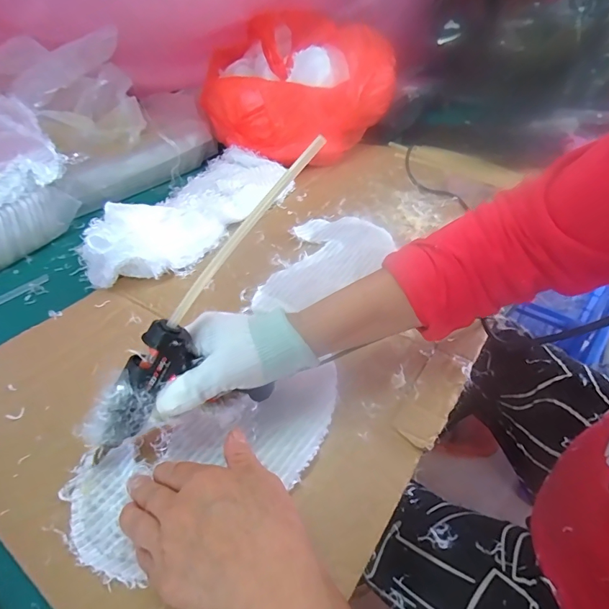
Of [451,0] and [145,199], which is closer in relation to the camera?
[145,199]

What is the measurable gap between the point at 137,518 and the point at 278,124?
61.8 centimetres

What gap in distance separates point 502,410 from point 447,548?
238 mm

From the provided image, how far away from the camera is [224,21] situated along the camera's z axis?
78.7cm

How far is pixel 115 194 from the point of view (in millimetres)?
685

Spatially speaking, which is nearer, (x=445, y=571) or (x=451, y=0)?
(x=445, y=571)

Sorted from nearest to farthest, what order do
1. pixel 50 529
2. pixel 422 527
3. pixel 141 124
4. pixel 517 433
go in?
1. pixel 50 529
2. pixel 422 527
3. pixel 517 433
4. pixel 141 124

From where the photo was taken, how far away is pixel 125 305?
46.0cm

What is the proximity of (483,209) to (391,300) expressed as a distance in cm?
10.2

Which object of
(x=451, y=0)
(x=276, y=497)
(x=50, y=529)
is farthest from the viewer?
(x=451, y=0)

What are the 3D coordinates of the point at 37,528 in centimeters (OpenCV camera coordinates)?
(-18.0, 15.1, 27.3)

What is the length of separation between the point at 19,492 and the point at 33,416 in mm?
68

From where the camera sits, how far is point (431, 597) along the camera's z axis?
1.157 ft

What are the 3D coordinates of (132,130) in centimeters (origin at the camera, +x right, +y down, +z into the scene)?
(-27.9, -28.1, 65.3)

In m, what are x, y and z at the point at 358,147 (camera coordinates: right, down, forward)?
(0.102, -0.299, 0.770)

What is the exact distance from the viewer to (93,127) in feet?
2.08

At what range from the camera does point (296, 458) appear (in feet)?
0.97

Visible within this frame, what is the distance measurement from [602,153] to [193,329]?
0.931ft

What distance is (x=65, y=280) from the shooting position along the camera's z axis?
0.52 metres

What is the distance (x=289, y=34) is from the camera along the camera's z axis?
0.85m

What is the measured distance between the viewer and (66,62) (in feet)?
1.93

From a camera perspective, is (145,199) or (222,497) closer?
(222,497)

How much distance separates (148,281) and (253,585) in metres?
0.38
